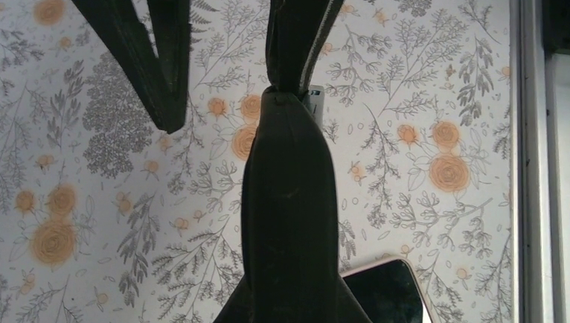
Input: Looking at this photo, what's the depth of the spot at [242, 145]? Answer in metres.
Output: Approximately 0.337 m.
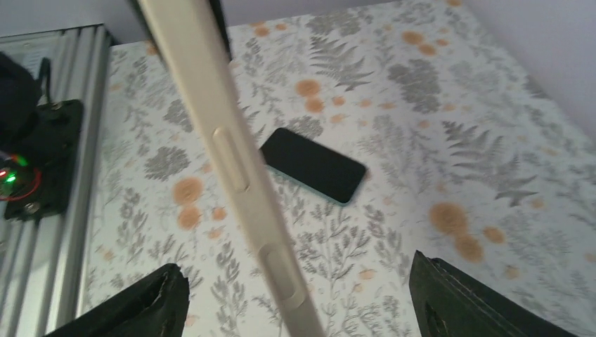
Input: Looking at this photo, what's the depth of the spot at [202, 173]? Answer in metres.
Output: Approximately 0.419 m.
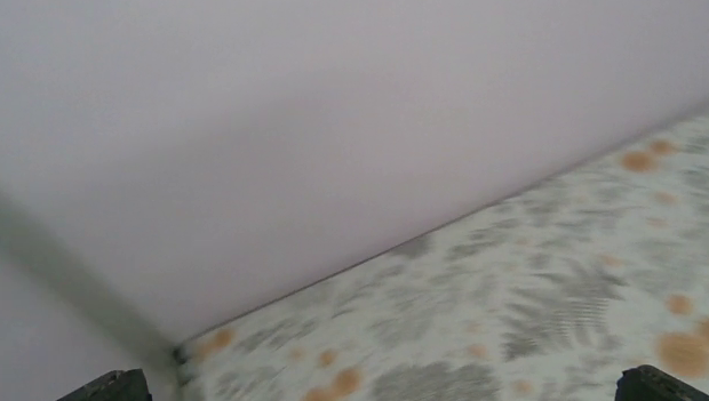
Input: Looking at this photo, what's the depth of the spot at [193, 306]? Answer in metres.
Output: Approximately 0.601 m.
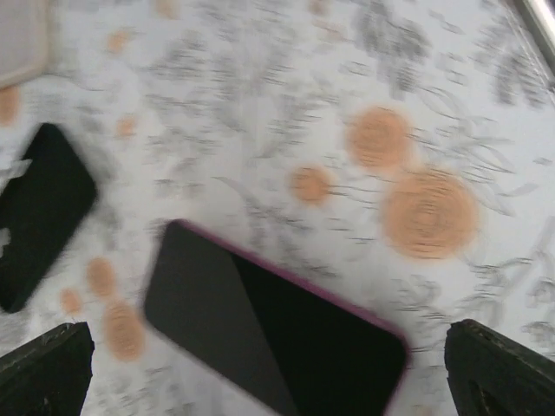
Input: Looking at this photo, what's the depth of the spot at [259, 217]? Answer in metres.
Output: Approximately 0.202 m.
